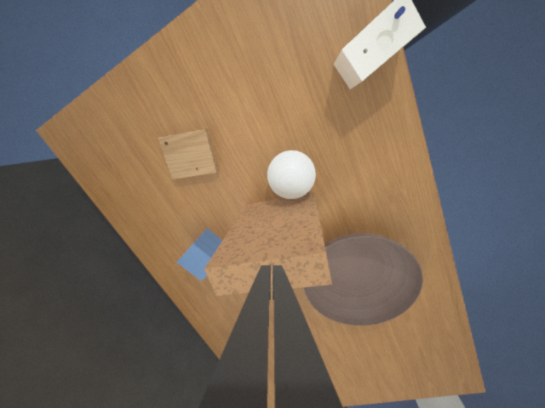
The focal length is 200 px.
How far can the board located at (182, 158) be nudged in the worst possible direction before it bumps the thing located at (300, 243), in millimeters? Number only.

70

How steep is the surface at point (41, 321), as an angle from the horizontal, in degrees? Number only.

90

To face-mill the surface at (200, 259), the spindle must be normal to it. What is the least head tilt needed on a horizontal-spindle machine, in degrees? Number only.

90

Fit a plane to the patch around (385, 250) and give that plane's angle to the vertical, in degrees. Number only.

59

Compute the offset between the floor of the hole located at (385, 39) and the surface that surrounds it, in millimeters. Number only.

4

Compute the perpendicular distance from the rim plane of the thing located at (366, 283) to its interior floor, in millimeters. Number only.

42

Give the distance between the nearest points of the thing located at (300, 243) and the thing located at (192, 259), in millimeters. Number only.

70

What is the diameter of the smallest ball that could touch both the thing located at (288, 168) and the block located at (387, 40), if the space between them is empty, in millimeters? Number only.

98

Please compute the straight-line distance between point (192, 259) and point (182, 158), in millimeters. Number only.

165

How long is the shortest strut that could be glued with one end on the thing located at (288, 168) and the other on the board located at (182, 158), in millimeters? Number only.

85

